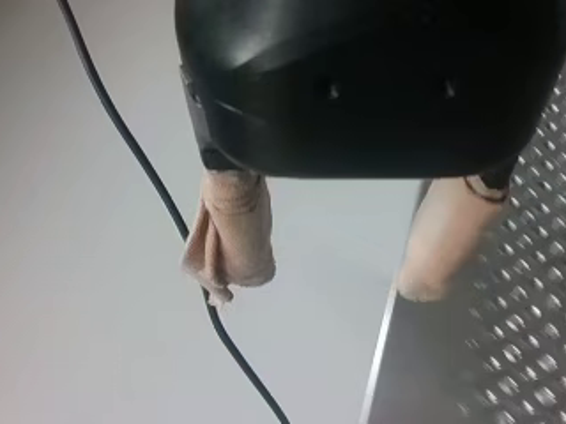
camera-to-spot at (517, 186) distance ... 14.9 inches
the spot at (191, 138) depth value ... 17.3 inches
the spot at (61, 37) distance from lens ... 20.9 inches
